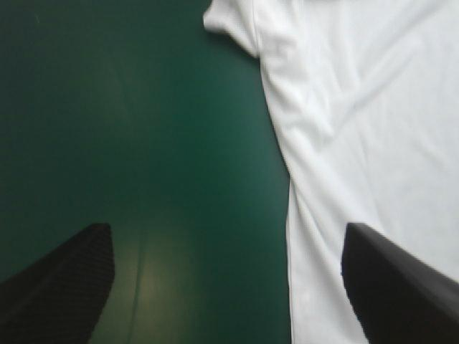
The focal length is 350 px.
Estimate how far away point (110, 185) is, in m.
0.392
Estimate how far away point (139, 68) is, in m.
0.427
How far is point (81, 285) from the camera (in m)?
0.097
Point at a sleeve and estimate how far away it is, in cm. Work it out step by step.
Pixel: (232, 17)
Opposite edges: (206, 28), (255, 28)
Apparent size = 255 - 206 = 49 px
Actual size ~ 5.9 cm
Depth = focal length * actual size / apparent size = 350 * 5.9 / 49 = 42.1 cm
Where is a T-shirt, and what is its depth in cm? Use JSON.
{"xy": [361, 74], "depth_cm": 37.4}
